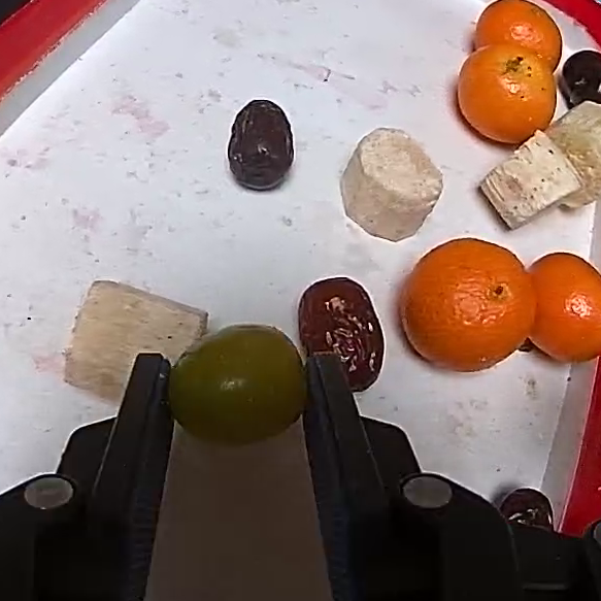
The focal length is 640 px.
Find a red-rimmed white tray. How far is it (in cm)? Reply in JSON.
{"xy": [21, 18], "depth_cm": 17.6}
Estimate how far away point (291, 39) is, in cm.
23.2
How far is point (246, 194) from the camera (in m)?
0.19
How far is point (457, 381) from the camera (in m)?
0.17
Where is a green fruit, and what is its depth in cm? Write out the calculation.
Position in the image: (239, 384)
Opposite edges: (169, 385), (305, 385)
Apparent size = 305 - 169 = 136 px
True size ≈ 2.5 cm
Depth = focal length × true size / apparent size = 640 × 2.5 / 136 = 11.8 cm
